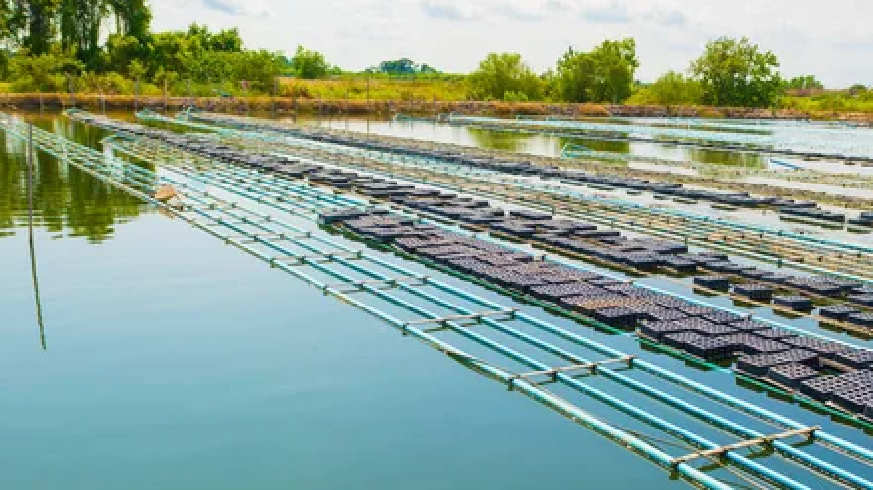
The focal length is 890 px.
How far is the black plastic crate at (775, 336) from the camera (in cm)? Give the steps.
Endpoints: (749, 334), (793, 346)
True size ≈ 39.9 cm
Apparent size = √((793 - 749)² + (346 - 334)²) = 46 px
Depth = focal length × true size / apparent size = 890 × 39.9 / 46 = 772.0 cm
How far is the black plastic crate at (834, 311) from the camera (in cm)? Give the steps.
Endpoints: (820, 308), (851, 314)
True size ≈ 32.2 cm
Apparent size = √((851 - 820)² + (314 - 308)²) = 32 px
Depth = focal length × true size / apparent size = 890 × 32.2 / 32 = 895.6 cm
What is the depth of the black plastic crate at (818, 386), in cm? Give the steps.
Endpoints: (799, 384), (842, 384)
True size ≈ 32.1 cm
Apparent size = 842 - 799 = 43 px
Depth = focal length × true size / apparent size = 890 × 32.1 / 43 = 664.4 cm
